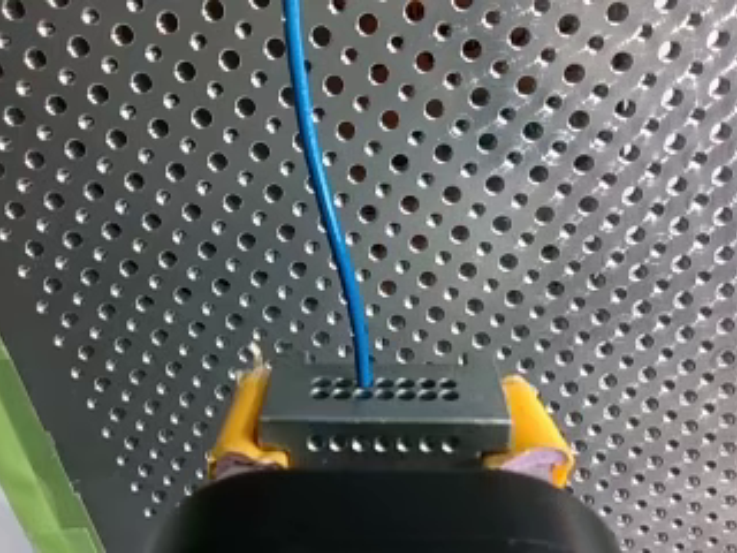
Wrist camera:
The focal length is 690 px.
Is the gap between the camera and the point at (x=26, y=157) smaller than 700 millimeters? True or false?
True.
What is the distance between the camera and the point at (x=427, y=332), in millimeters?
354 millimeters.
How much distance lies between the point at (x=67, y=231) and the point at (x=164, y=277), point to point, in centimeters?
4.9 centimeters.
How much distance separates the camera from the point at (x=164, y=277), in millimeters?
343 millimeters.
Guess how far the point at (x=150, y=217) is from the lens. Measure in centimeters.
33.4 centimeters.
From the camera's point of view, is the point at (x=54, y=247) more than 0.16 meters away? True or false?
True.
